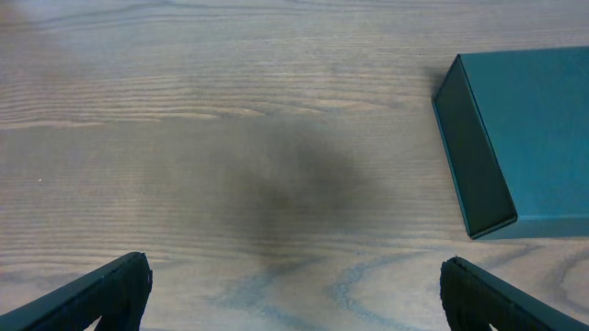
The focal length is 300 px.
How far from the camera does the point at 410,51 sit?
1.393ft

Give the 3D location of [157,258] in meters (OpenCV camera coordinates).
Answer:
(-0.147, 0.098, 0.315)

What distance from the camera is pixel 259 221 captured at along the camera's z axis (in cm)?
32.8

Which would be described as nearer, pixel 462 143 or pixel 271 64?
pixel 462 143

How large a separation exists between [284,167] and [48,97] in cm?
35.8

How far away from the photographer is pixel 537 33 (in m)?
0.428

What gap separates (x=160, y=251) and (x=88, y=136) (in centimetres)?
19.4

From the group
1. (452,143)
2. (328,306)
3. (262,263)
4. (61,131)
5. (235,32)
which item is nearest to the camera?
(328,306)

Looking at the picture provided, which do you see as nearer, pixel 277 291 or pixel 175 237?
pixel 277 291

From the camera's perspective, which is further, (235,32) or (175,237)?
(235,32)

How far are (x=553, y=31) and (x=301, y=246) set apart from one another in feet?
1.559

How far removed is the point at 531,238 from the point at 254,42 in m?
0.426

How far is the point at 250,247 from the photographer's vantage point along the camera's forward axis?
31.6cm

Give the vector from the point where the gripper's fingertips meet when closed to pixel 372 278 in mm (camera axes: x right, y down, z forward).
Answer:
(76, 78, 202)

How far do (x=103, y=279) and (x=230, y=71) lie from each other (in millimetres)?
390

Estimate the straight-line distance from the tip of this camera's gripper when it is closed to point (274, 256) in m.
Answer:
0.225

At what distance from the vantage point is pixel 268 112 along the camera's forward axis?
390 mm

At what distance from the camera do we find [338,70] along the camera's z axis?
415mm

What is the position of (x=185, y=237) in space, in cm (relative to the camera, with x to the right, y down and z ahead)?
(-12.1, 7.8, 32.3)

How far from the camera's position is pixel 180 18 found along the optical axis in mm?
478

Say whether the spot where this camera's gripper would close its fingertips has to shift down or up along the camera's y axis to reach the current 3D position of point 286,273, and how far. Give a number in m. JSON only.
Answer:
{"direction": "down", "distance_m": 0.075}

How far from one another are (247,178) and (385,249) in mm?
171

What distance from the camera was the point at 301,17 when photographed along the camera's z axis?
0.464m

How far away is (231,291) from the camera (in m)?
0.298

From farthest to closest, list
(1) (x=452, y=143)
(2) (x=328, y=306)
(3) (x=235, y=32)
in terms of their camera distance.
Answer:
(3) (x=235, y=32), (1) (x=452, y=143), (2) (x=328, y=306)

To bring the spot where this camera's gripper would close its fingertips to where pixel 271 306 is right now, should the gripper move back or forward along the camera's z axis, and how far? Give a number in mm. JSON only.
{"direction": "forward", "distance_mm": 195}

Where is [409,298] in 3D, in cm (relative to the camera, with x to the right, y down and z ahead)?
(10.9, 12.8, 28.8)
